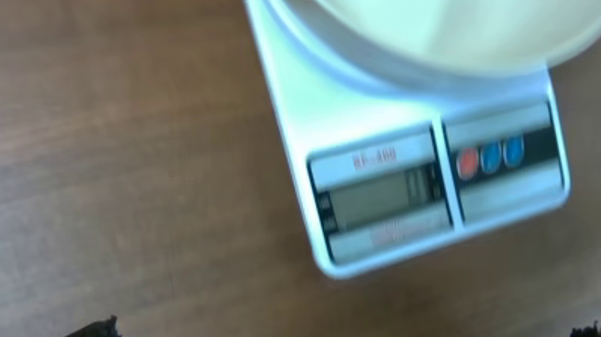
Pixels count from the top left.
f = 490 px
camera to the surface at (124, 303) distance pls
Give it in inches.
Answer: The surface at (124, 303) sits about 9.3 inches away.
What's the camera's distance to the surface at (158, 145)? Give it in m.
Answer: About 0.244 meters.
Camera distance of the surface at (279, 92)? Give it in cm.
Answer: The camera is 23.3 centimeters from the surface at (279, 92).
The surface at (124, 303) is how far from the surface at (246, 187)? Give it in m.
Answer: Estimated: 0.077 meters.
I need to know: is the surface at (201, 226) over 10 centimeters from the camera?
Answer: yes
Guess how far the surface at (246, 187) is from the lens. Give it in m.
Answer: Looks like 0.248 meters.
